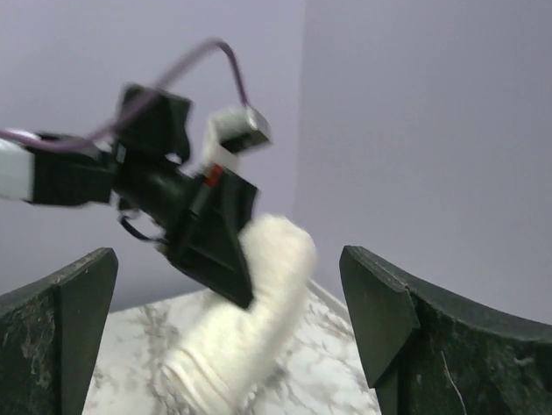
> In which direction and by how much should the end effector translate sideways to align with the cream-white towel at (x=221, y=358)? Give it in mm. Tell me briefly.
12mm to the left.
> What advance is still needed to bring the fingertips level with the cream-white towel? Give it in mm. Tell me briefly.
13mm or so.
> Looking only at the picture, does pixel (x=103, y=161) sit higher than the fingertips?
Yes.
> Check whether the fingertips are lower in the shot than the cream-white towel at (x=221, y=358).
No.
